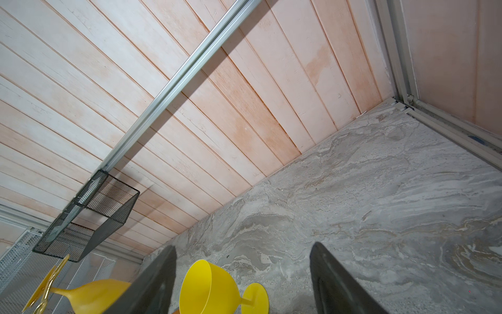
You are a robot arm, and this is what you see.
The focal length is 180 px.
### For the TCP to reach the yellow cup seen at (210, 295), what translation is needed in the TCP frame, in centimeters?
Left: 5.0 cm, down: 22.1 cm, forward: 9.3 cm

